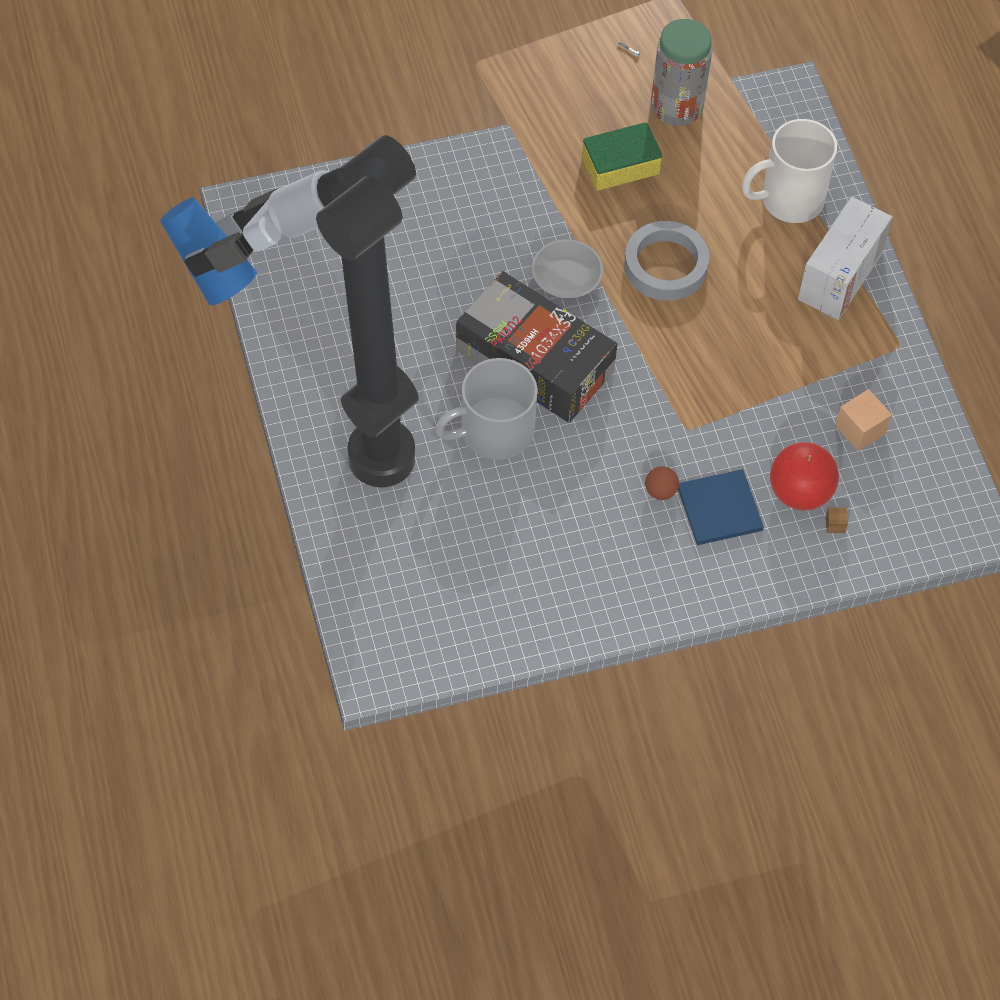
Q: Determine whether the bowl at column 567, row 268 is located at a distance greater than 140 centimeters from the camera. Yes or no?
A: yes
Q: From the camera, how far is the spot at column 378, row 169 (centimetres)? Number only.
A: 266
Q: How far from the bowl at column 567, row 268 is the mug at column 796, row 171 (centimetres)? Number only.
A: 30
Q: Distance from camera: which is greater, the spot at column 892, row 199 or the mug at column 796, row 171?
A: spot at column 892, row 199
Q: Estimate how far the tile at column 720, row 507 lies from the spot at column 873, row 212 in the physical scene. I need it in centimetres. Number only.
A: 43
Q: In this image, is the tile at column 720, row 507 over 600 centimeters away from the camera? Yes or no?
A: no
